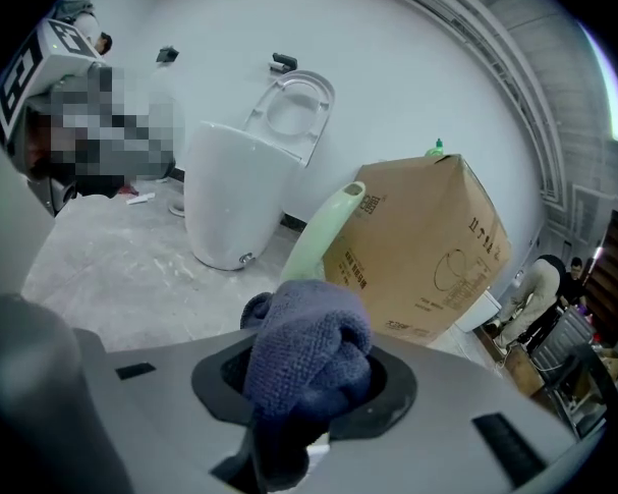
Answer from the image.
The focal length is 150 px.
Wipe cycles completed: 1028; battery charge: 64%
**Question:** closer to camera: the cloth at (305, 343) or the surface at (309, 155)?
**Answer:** The cloth at (305, 343).

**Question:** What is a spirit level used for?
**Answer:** A spirit level is used to check whether a surface is perfectly horizontal or vertical.

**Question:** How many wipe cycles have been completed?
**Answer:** 1028 wipe cycles

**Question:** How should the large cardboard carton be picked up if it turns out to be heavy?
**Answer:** With support under its base

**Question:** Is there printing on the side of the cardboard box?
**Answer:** Yes, there is.

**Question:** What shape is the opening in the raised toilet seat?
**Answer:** The opening in the seat is oval.

